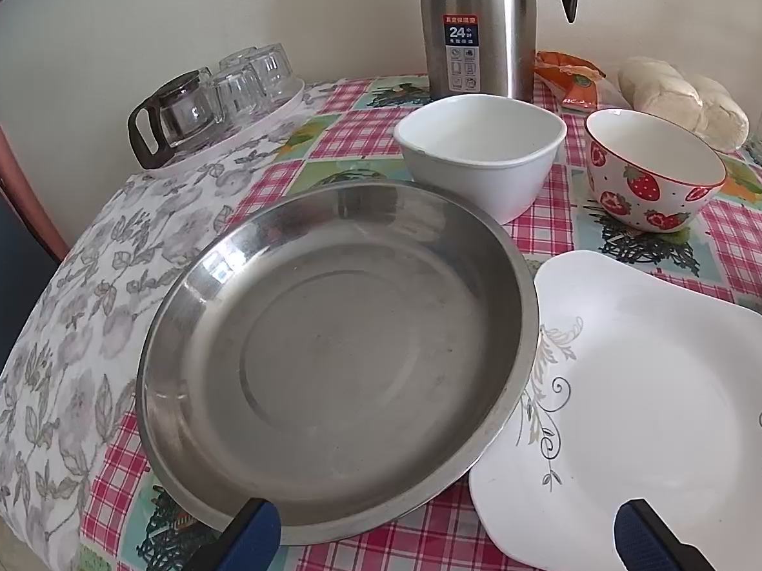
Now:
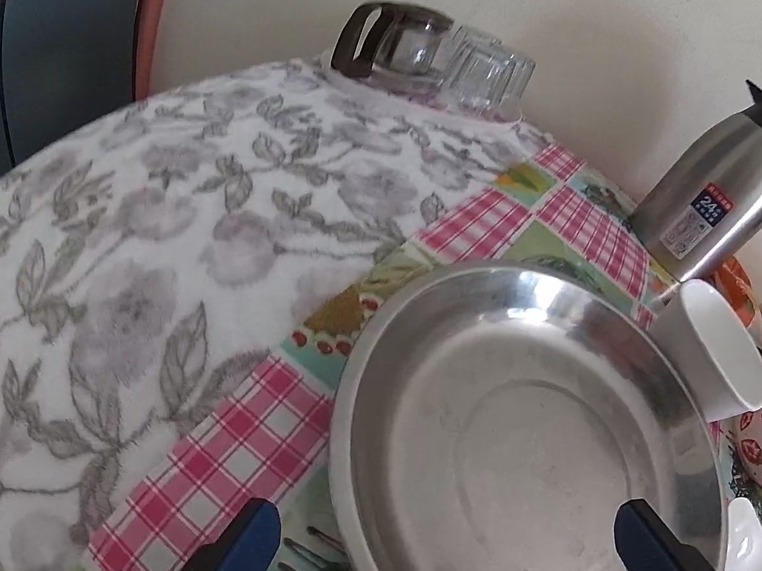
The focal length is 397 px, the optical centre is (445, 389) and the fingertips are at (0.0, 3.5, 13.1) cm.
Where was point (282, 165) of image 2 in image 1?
[129, 264]
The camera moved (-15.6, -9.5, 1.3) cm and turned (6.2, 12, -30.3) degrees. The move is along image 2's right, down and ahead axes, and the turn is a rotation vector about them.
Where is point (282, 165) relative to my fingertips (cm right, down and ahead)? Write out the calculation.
Same point in image 1: (129, 264)
Lens distortion: too large to triangulate
Estimated depth ≈ 23.8 cm
Right of the camera ≈ -11.8 cm
Down from the camera ≈ -16.3 cm
Offset = (right, down, depth) - fingertips = (-11.8, -16.3, 23.8) - (0.0, 3.5, 13.1) = (-11.8, -19.8, 10.7) cm
Between the fingers? no
